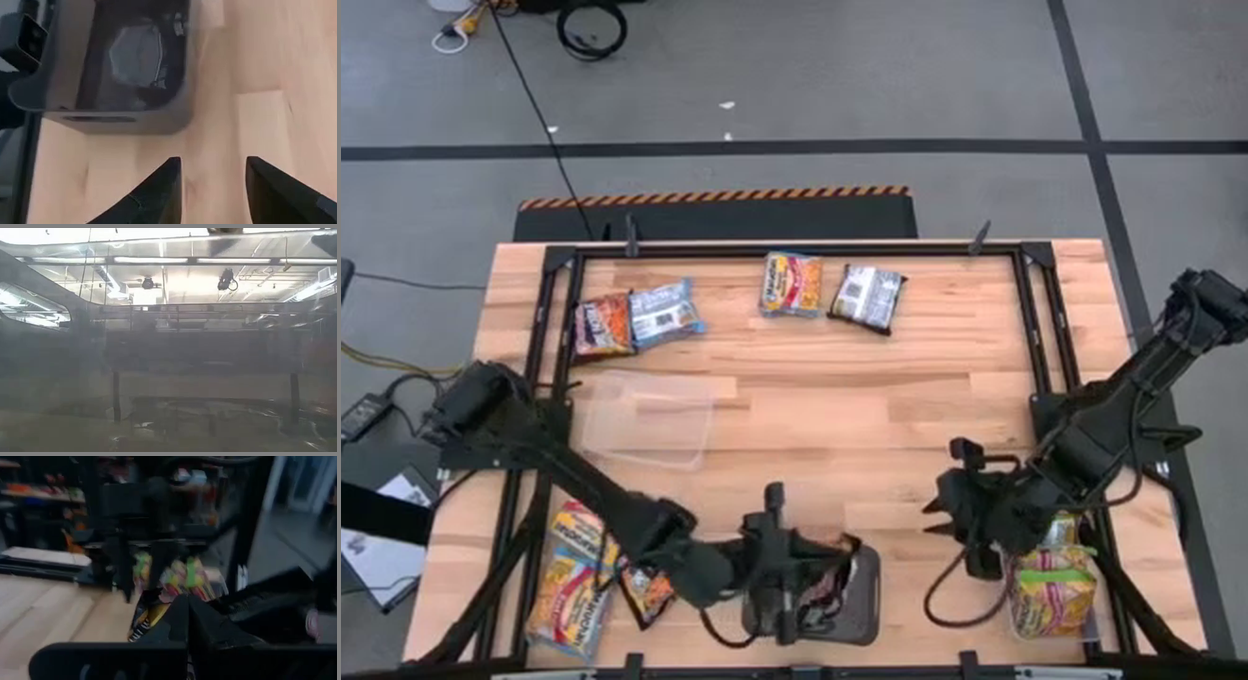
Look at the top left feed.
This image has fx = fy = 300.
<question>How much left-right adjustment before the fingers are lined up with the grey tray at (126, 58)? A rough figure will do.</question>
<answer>76 mm to the left</answer>
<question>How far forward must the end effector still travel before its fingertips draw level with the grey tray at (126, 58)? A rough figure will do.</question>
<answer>224 mm</answer>
